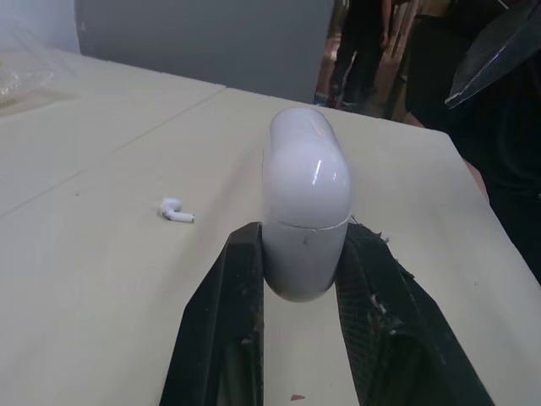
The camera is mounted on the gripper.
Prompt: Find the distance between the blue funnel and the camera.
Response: This image doesn't seem to have a blue funnel in it.

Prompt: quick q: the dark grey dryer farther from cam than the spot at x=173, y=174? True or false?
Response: I'd need a view that shows the dark grey dryer, and this one doesn't.

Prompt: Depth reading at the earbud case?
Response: Roughly 7.1 cm

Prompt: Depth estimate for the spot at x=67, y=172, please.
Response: Roughly 28.4 cm

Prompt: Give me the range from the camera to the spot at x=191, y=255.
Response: Roughly 22.1 cm

